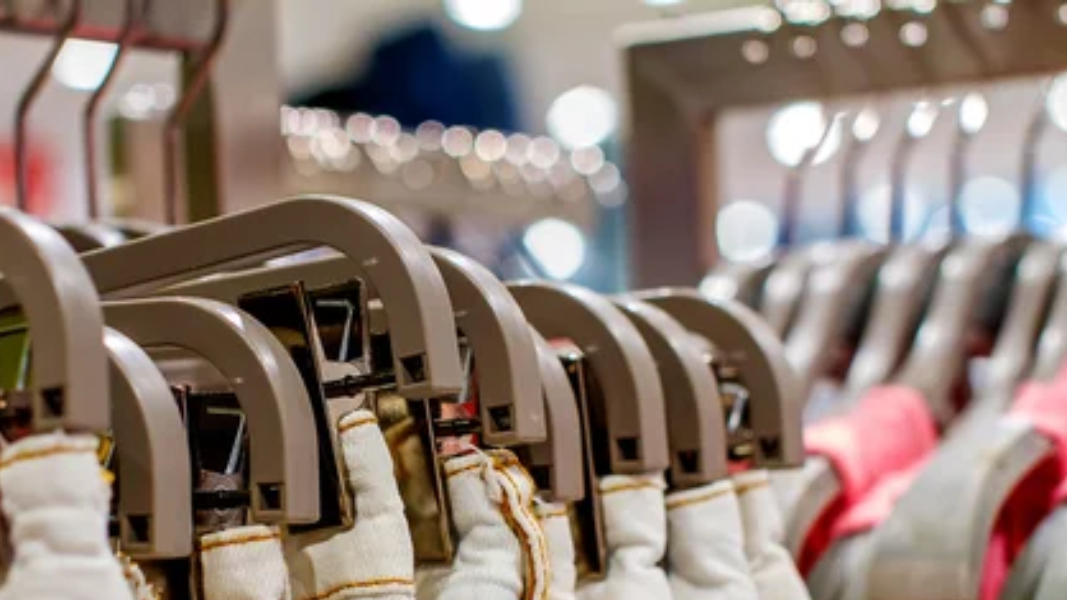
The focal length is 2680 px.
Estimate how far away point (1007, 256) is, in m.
1.594
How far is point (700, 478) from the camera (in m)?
1.109
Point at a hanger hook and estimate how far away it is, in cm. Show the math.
Location: (904, 159)
Endpoints: (889, 241), (922, 100)
Size in the image = sqrt((922 - 889)^2 + (241 - 100)^2) = 145 px
Physical size ≈ 9.0 cm
Distance = focal length * physical size / size in the image = 2680 * 9.0 / 145 = 166.3 cm
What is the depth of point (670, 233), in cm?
178.7
